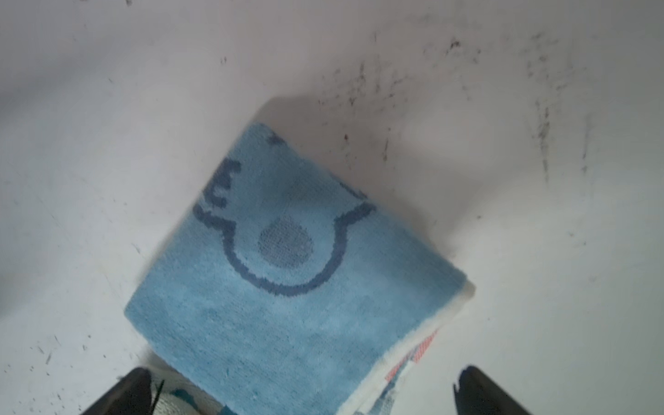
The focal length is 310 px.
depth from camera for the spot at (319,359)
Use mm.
about 164mm
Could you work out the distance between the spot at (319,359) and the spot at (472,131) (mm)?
about 136mm
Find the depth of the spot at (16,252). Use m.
about 0.191m
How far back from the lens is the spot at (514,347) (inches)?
about 7.1in
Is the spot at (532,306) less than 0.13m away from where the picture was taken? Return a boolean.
false
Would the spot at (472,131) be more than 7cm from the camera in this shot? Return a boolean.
true
